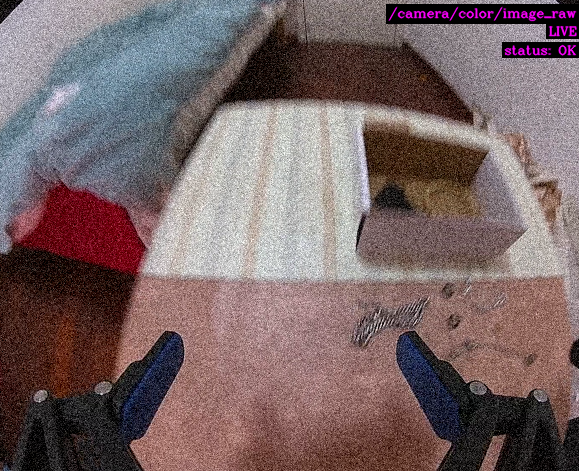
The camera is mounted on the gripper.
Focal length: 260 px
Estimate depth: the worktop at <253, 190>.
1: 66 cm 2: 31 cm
2: 31 cm
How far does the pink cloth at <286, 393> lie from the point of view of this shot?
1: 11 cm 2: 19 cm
2: 19 cm
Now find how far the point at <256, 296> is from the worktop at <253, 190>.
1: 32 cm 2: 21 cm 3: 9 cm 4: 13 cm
4: 13 cm
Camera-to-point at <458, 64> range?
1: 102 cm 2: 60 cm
1: 102 cm
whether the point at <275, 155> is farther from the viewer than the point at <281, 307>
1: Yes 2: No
1: Yes
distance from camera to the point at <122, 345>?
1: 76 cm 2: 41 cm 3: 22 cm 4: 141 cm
3: 22 cm
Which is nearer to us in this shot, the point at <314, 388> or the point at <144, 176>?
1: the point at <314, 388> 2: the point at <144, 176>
1: the point at <314, 388>
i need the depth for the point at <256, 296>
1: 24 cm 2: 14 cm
1: 24 cm
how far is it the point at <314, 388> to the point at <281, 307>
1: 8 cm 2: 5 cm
1: 8 cm
